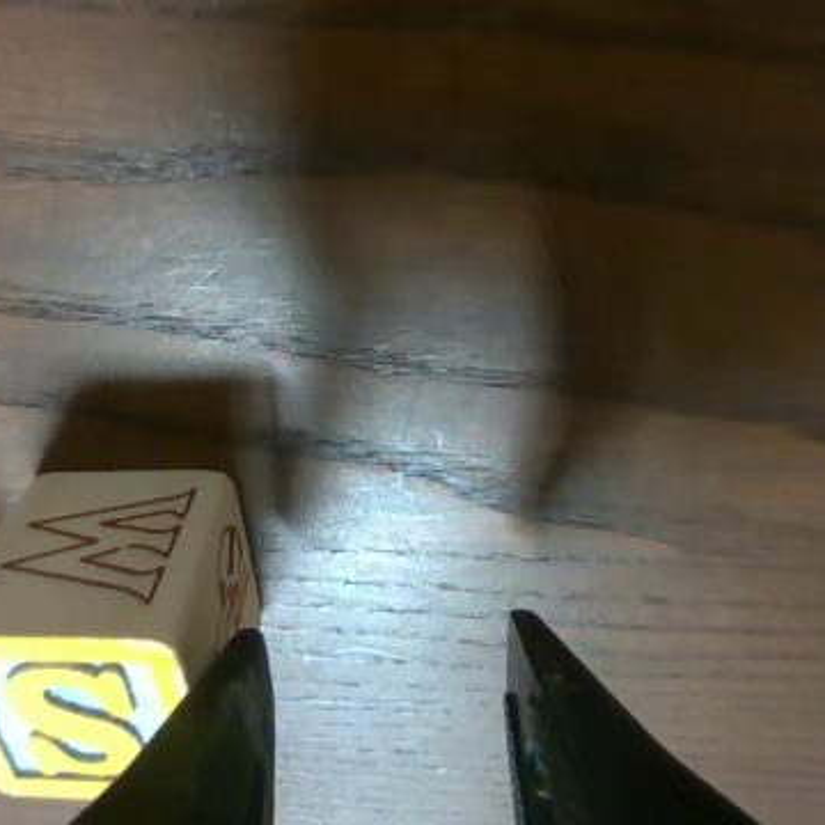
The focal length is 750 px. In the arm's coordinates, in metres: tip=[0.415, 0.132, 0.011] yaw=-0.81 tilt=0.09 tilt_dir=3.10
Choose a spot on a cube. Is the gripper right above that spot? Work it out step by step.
Cube: at (106, 596)
Spot straight below the gripper: (374, 580)
Offset right in the image: about -0.029 m
Offset up in the image: about 0.016 m, after correcting for the viewing angle (in raw pixels, the point is below the landing spot)
Image right, in the arm's axes = (cos(yaw), sin(yaw)) = (cos(-0.81), sin(-0.81)) = (0.689, -0.724)
Image up, in the arm's axes = (-sin(yaw), cos(yaw)) = (0.724, 0.689)
Move = offset right * image right + offset up * image up = -0.029 * (0.689, -0.724) + 0.016 * (0.724, 0.689) = (-0.008, 0.032) m
Goal = tip + move = (0.415, 0.132) + (-0.008, 0.032) = (0.407, 0.164) m
Length of the move = sqrt((-0.008)^2 + 0.032^2) = 0.033 m
Lined up (within 0.02 m)? 0.033 >= 0.02, so no
